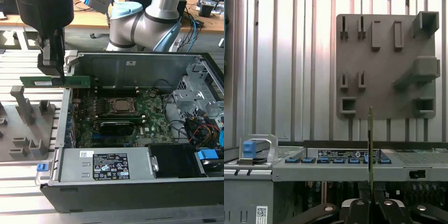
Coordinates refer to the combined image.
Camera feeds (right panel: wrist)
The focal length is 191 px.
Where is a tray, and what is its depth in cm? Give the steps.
Pixel: (385, 67)
Opposite edges: (387, 15), (388, 119)
Size in pixels = √((388 − 387)² + (119 − 15)²) = 104 px
True size ≈ 21.7 cm
Distance from the camera = focal length × true size ÷ size in pixels = 191 × 21.7 ÷ 104 = 39.9 cm
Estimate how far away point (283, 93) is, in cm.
38.8
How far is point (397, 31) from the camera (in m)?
0.386
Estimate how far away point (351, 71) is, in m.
0.389
